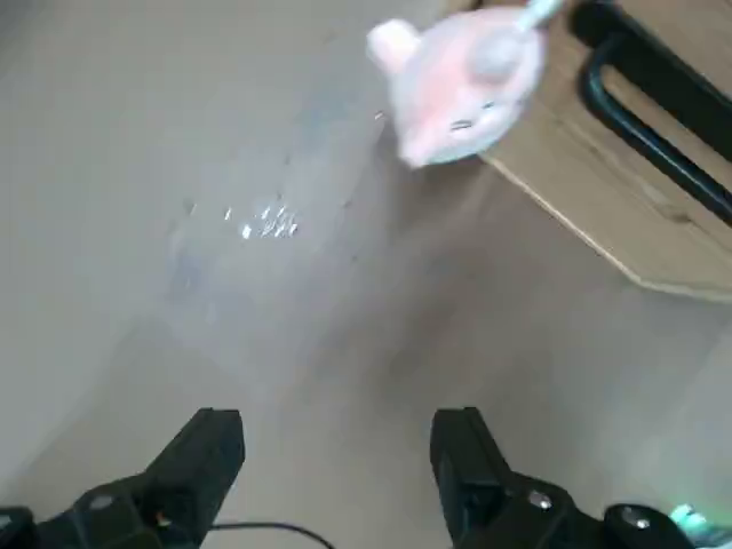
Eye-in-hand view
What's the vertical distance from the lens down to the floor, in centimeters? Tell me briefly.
The camera is 46.3 centimetres above the floor.
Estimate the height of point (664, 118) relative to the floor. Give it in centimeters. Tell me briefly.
Relative to the floor, the height of point (664, 118) is 23.4 centimetres.
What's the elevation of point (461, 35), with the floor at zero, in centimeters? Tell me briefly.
Relative to the floor, the height of point (461, 35) is 24.5 centimetres.
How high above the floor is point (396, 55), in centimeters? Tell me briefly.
Point (396, 55) is 20.2 centimetres above the floor.
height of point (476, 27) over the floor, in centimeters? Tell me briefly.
Relative to the floor, the height of point (476, 27) is 25.0 centimetres.
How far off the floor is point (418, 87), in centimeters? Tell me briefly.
Measured up from the floor, point (418, 87) is at 22.2 centimetres.
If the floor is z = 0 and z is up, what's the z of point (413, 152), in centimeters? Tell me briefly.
Point (413, 152) is 21.8 centimetres above the floor.
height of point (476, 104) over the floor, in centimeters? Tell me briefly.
Measured up from the floor, point (476, 104) is at 24.1 centimetres.
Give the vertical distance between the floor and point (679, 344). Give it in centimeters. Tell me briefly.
Point (679, 344) is 0.0 centimetres above the floor.
